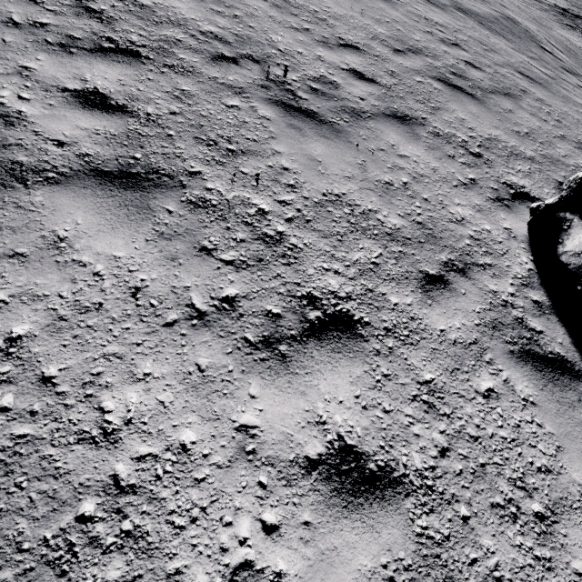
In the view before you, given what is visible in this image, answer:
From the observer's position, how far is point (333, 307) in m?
2.52

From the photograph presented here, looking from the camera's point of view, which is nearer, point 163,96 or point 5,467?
point 5,467

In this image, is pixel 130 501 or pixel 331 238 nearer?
pixel 130 501

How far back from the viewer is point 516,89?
702 centimetres

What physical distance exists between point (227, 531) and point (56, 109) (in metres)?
3.80

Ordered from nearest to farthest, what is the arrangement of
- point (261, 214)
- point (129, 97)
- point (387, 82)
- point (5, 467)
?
point (5, 467) < point (261, 214) < point (129, 97) < point (387, 82)

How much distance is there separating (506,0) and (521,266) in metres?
22.0

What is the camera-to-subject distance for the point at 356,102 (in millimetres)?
4496

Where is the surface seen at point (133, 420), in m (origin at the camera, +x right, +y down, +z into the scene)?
(-0.94, 0.77, 1.72)

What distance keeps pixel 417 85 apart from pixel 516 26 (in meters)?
11.7

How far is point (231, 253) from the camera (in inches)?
99.4

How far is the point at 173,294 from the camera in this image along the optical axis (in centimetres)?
219

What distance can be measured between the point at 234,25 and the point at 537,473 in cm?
676

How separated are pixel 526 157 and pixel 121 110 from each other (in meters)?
6.38

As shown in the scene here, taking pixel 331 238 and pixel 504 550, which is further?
pixel 331 238

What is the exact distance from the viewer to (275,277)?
2525mm

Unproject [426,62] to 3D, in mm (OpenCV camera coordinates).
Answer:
(2893, -4866, 6191)

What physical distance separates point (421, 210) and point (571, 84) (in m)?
12.5

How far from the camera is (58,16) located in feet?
11.6

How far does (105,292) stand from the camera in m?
2.06

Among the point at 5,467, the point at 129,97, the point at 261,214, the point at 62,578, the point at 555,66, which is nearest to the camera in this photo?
the point at 62,578

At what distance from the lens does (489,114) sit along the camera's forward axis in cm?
573

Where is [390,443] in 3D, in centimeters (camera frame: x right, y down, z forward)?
(70, 107, 205)
